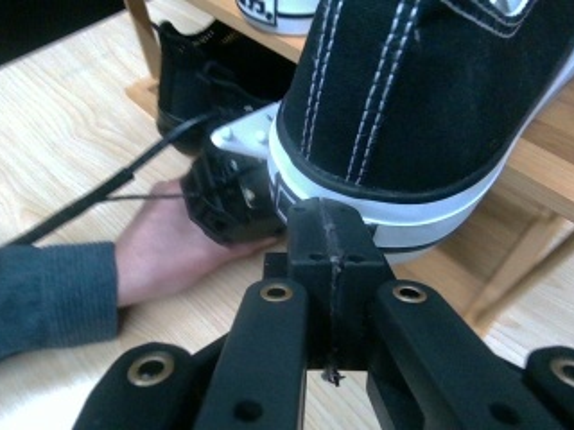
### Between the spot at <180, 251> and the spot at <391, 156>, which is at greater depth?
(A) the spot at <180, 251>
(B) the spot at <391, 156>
(A) the spot at <180, 251>

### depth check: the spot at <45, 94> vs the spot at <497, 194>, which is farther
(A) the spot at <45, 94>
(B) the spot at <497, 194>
(A) the spot at <45, 94>

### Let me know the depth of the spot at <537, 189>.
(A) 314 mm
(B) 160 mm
(B) 160 mm

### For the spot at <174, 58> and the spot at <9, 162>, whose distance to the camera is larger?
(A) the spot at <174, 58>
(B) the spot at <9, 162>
(B) the spot at <9, 162>

